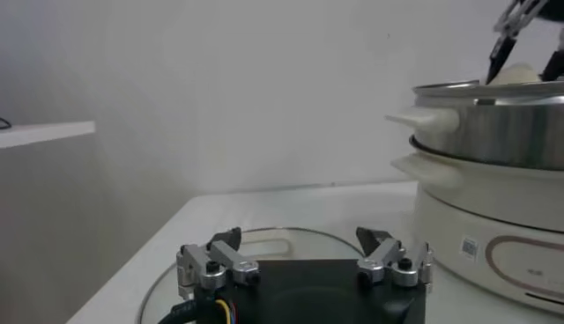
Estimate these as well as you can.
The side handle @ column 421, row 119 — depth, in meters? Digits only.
0.304

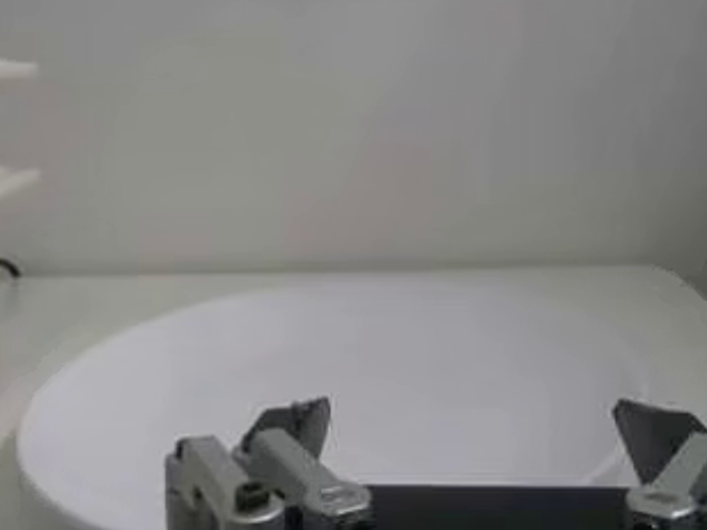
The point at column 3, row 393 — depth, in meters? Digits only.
0.484

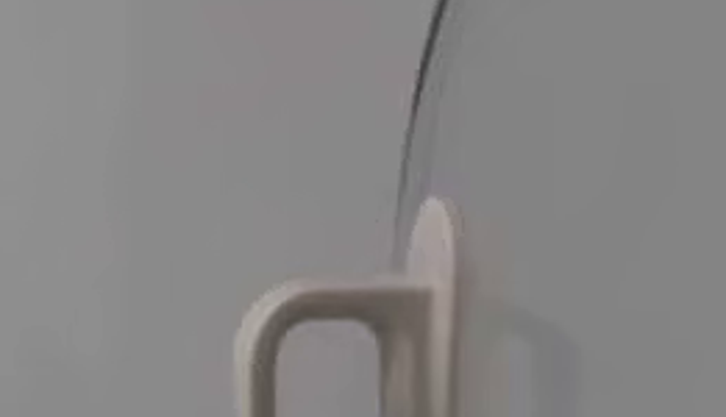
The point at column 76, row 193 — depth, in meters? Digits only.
0.540

